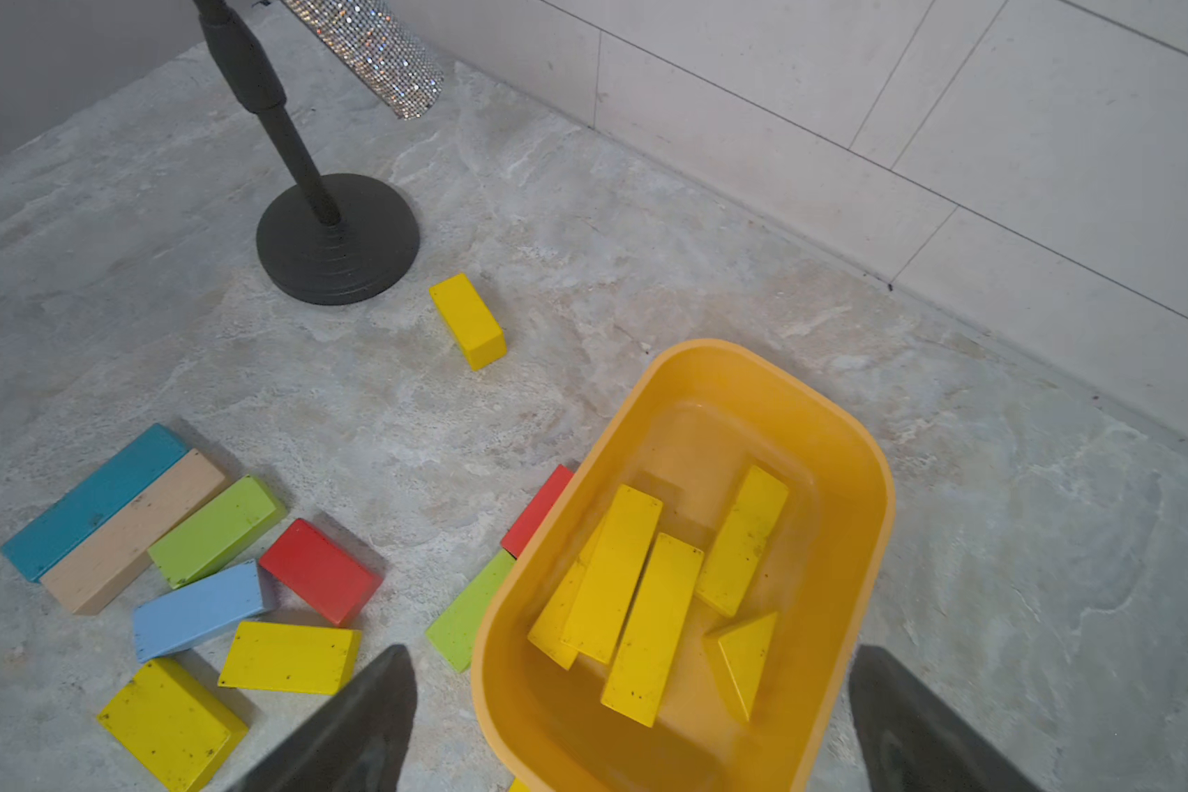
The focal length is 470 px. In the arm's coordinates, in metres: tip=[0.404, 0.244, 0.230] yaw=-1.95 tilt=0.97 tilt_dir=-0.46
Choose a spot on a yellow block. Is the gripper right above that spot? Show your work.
Yellow block: at (639, 674)
Spot straight below the gripper: (594, 669)
Gap right in the picture ≈ 0.024 m
Gap up in the picture ≈ -0.002 m
Picture right, in the arm's axes = (cos(yaw), sin(yaw)) = (cos(-1.95), sin(-1.95)) = (-0.370, -0.929)
Picture up, in the arm's axes = (-sin(yaw), cos(yaw)) = (0.929, -0.370)
Move = gap right * picture right + gap up * picture up = 0.024 * (-0.370, -0.929) + (-0.002) * (0.929, -0.370) = (-0.011, -0.022) m
New position = tip + move = (0.404, 0.244) + (-0.011, -0.022) = (0.393, 0.222) m
Length of the move = sqrt((-0.011)^2 + (-0.022)^2) = 0.025 m
Lined up (within 0.02 m)? 0.025 >= 0.02, so no
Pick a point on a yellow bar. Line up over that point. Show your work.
Yellow bar: at (741, 537)
Spot straight below the gripper: (594, 669)
Gap right in the picture ≈ 0.090 m
Gap up in the picture ≈ 0.070 m
Picture right, in the arm's axes = (cos(yaw), sin(yaw)) = (cos(-1.95), sin(-1.95)) = (-0.370, -0.929)
Picture up, in the arm's axes = (-sin(yaw), cos(yaw)) = (0.929, -0.370)
Move = gap right * picture right + gap up * picture up = 0.090 * (-0.370, -0.929) + 0.070 * (0.929, -0.370) = (0.032, -0.110) m
New position = tip + move = (0.404, 0.244) + (0.032, -0.110) = (0.436, 0.134) m
Length of the move = sqrt(0.032^2 + (-0.110)^2) = 0.115 m
Lined up to begin with (within 0.02 m)? 0.115 >= 0.02, so no
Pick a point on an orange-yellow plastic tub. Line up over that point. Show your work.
Orange-yellow plastic tub: at (718, 412)
Spot straight below the gripper: (594, 669)
Gap right in the picture ≈ 0.084 m
Gap up in the picture ≈ 0.157 m
Picture right, in the arm's axes = (cos(yaw), sin(yaw)) = (cos(-1.95), sin(-1.95)) = (-0.370, -0.929)
Picture up, in the arm's axes = (-sin(yaw), cos(yaw)) = (0.929, -0.370)
Move = gap right * picture right + gap up * picture up = 0.084 * (-0.370, -0.929) + 0.157 * (0.929, -0.370) = (0.115, -0.136) m
New position = tip + move = (0.404, 0.244) + (0.115, -0.136) = (0.519, 0.108) m
Length of the move = sqrt(0.115^2 + (-0.136)^2) = 0.178 m
Lined up to begin with (within 0.02 m)? 0.178 >= 0.02, so no
